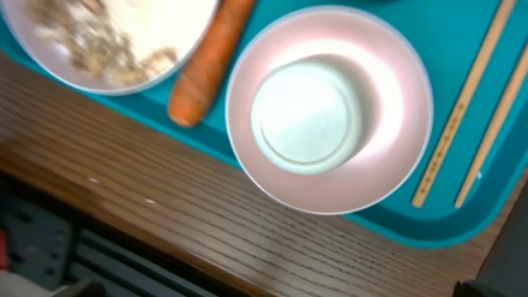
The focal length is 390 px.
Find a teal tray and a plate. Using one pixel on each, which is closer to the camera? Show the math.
Teal tray: pixel (439, 4), depth ≈ 24.5 cm
Plate: pixel (337, 33), depth ≈ 22.1 cm
Comparison: 22.1 < 24.5
Closer to the camera: plate
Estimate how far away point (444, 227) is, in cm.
26.2
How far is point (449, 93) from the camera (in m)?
0.252
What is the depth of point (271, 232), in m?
0.300
